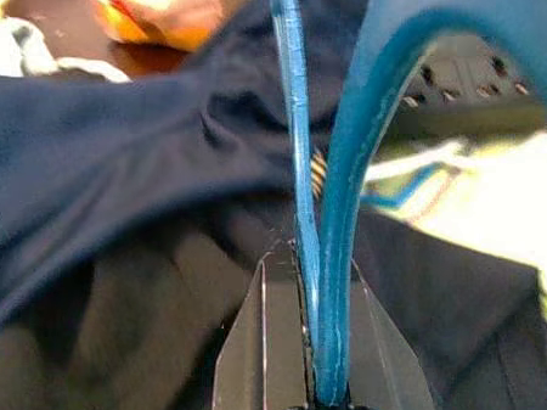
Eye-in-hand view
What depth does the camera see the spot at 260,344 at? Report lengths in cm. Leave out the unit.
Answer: 7
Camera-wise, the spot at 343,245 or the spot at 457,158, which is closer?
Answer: spot at 343,245
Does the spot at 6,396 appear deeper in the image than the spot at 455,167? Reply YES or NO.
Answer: NO.
